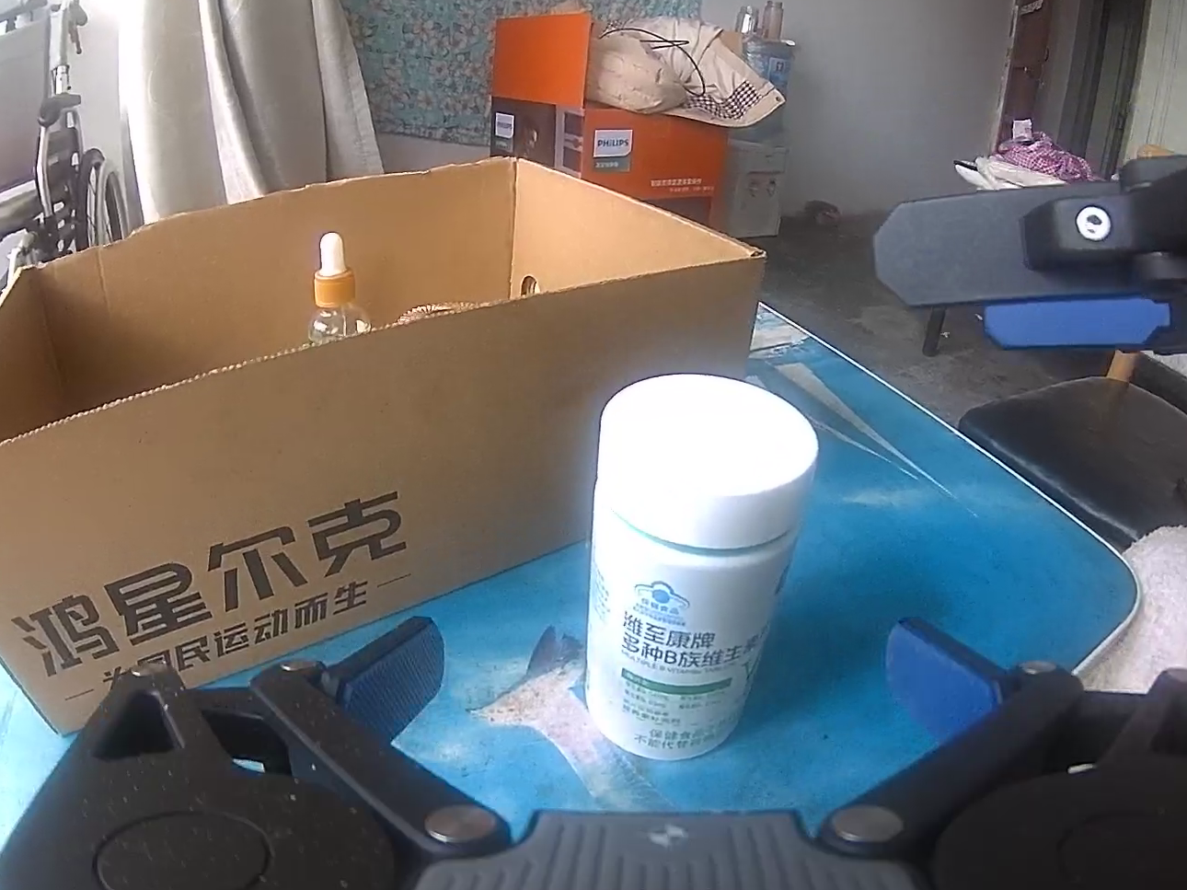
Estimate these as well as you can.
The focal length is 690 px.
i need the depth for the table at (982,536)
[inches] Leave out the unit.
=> 12.5
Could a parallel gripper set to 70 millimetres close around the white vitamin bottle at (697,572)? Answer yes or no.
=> Yes
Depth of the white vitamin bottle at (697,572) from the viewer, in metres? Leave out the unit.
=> 0.153
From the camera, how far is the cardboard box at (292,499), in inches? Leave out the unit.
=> 7.2
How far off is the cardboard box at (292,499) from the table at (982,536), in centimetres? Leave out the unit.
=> 30.2
